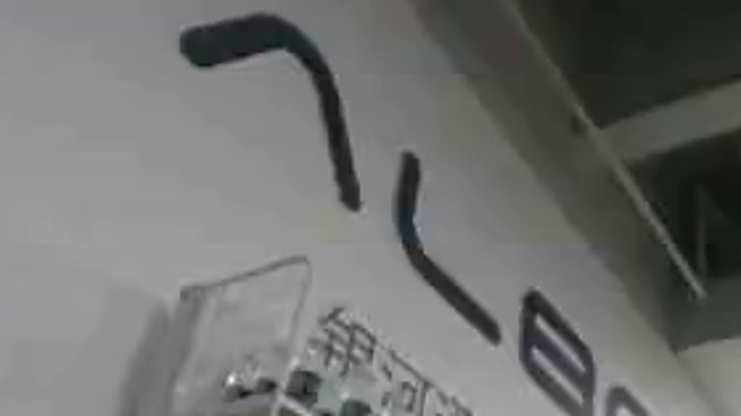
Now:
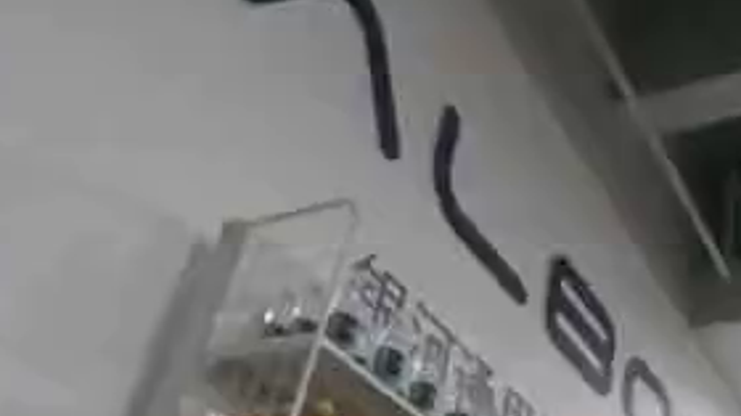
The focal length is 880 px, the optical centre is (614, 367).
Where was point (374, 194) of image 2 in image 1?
[335, 247]
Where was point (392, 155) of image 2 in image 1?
[353, 205]
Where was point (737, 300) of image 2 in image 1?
[716, 320]
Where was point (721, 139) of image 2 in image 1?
[686, 162]
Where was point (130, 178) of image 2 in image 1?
[82, 250]
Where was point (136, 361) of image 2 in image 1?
out of view
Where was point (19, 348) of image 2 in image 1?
out of view
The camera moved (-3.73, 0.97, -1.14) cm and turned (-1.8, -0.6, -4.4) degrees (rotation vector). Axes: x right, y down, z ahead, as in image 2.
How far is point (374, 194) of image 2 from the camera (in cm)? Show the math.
In image 1: (335, 247)
Lens distortion: small
Without the rotation = (335, 247) rotated by (1.8, 0.6, 4.4) degrees = (355, 198)
Disparity in x = 355 − 374 = -19 px
Pixels from centre = 355 − 614 = -259 px
Depth = (focal length × move right − pixels from centre × move ahead) / disparity = (880 × (-3.73) − (-259) × (-1.14)) / (-19) = (-3282.4 − 295.26) / (-19) = -3577.66 / (-19) = 188.3 cm
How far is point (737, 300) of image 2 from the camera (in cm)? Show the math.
In image 1: (716, 320)
Lens distortion: small
Without the rotation = (716, 320) rotated by (1.8, 0.6, 4.4) degrees = (730, 301)
Disparity in x = 730 − 737 = -7 px, too small to triangulate
Depth ≈ 375.1 cm
